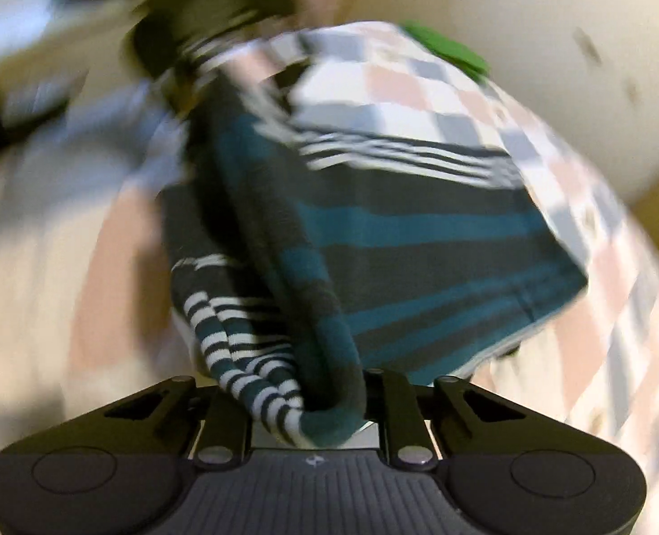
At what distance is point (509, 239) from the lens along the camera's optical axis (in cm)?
33.3

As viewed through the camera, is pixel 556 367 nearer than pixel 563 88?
Yes

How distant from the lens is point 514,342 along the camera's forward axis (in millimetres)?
262

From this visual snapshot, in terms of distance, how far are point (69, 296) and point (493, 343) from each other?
0.30 meters

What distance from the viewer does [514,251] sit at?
324mm

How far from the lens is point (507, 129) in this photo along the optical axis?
623 mm

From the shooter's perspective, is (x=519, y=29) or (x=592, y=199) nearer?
(x=592, y=199)

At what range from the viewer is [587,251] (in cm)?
48.0

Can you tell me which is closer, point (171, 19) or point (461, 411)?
point (461, 411)

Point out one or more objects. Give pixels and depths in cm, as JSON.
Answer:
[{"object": "striped garment", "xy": [409, 228], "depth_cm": 27.0}]

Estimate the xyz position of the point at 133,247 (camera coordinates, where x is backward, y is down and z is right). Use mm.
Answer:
(-184, -14, -122)

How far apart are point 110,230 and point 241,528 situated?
0.668ft

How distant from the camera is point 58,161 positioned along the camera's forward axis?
18.9 centimetres

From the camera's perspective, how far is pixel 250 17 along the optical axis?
18.1 cm

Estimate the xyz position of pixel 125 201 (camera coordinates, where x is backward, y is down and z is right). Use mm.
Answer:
(-197, -47, -140)

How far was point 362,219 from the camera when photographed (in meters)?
0.25

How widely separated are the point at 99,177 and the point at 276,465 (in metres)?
0.24

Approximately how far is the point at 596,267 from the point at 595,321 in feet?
0.51
